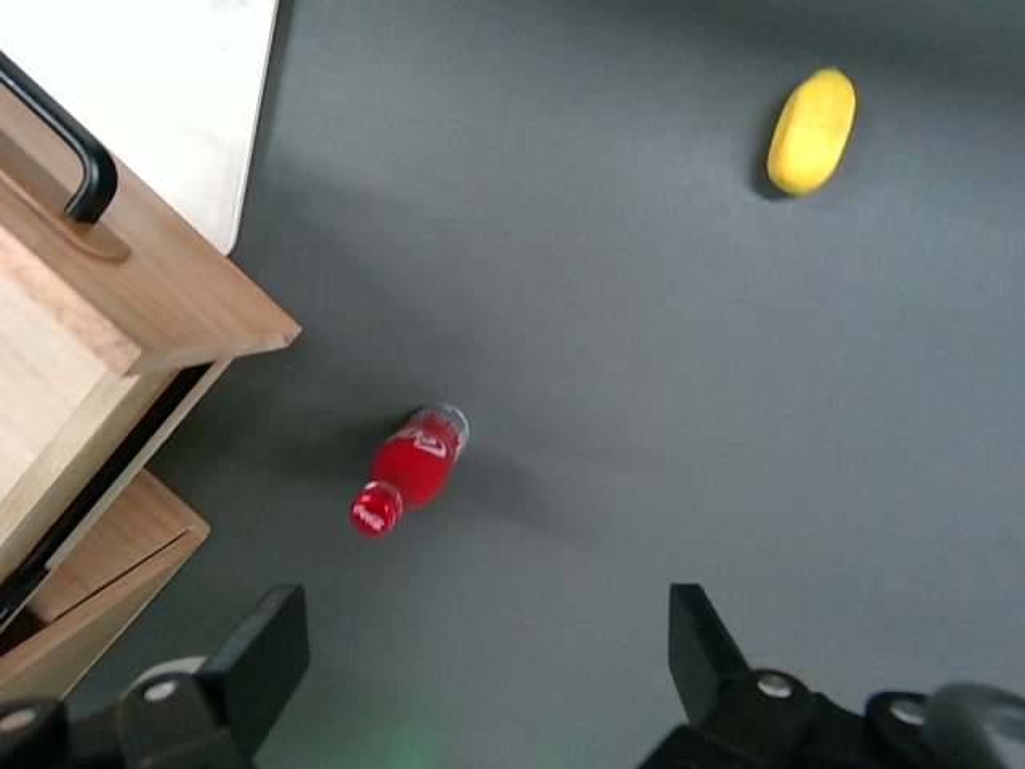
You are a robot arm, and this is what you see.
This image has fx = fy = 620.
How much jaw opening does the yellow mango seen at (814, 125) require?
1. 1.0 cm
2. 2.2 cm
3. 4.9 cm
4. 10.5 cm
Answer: 3.
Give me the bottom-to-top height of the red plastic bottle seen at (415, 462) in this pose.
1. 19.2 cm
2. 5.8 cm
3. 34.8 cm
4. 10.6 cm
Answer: 1.
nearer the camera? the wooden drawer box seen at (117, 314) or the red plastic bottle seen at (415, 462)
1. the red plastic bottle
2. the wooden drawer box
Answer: 2.
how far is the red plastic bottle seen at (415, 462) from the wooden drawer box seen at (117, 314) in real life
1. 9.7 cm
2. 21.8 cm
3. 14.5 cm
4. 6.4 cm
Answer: 2.
